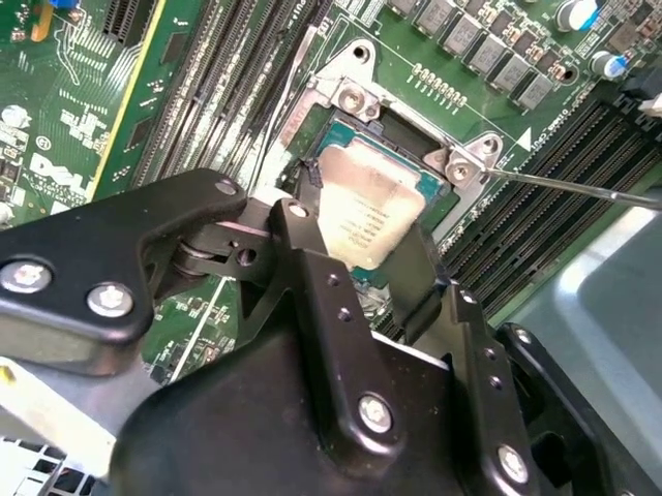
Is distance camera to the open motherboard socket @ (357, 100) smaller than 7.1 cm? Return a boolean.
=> false
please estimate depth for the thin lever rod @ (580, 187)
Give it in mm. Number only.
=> 110
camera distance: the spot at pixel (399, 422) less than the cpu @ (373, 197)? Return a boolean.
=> true
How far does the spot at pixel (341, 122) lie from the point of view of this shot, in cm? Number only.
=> 14.0
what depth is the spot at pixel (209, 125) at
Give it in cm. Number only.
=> 14.4
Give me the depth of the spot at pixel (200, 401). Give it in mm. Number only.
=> 61
